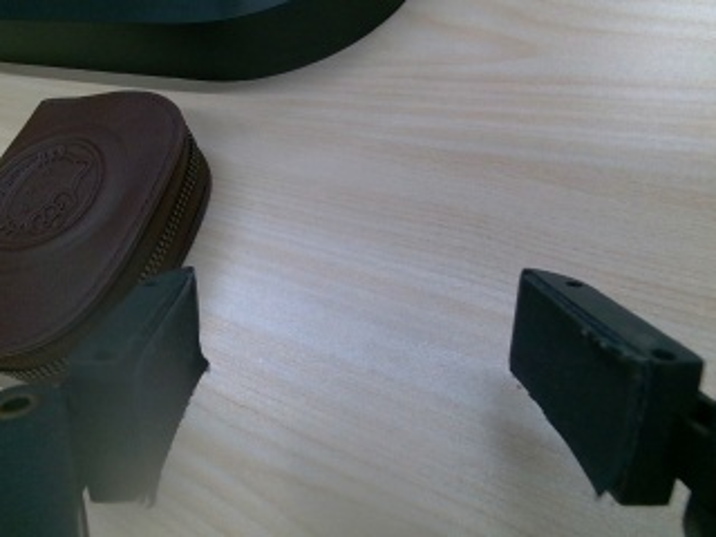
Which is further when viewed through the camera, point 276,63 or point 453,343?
point 276,63

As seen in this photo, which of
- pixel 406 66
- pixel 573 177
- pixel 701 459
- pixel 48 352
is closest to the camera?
pixel 701 459

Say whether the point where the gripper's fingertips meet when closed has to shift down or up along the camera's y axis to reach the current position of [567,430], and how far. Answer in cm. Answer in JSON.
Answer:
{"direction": "down", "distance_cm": 2.1}

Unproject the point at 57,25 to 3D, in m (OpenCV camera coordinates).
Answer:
(-0.137, -0.111, 0.208)

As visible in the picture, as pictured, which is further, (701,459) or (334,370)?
(334,370)

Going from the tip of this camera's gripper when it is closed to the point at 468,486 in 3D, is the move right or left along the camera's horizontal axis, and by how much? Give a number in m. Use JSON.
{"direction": "right", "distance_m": 0.029}

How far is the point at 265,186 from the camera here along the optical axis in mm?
177

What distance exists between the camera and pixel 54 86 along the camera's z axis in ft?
0.759

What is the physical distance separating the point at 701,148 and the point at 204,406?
0.167 meters

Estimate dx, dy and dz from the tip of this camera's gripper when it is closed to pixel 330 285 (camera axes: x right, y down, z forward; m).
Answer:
(-0.007, -0.001, 0.041)

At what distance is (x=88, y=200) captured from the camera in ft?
0.494

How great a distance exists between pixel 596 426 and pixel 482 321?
64mm

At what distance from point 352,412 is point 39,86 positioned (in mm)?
232

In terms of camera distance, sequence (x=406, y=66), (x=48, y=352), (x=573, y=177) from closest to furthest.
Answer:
1. (x=48, y=352)
2. (x=573, y=177)
3. (x=406, y=66)

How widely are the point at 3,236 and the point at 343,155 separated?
4.68 inches

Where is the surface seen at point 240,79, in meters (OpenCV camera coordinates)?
(-0.051, -0.082, 0.207)

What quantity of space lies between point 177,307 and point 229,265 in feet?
0.267

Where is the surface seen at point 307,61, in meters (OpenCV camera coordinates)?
(-0.021, -0.087, 0.202)

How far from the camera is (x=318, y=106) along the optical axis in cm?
19.1

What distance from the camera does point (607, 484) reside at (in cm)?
7.7

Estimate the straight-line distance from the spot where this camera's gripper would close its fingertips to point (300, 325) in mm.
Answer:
42

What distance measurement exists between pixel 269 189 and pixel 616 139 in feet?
0.379

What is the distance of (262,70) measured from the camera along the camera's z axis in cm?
20.1

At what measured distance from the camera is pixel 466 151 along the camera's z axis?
0.555ft

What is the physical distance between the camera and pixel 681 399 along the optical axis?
70 millimetres

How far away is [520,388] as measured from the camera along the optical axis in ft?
0.431

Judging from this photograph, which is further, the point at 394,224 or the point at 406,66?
the point at 406,66
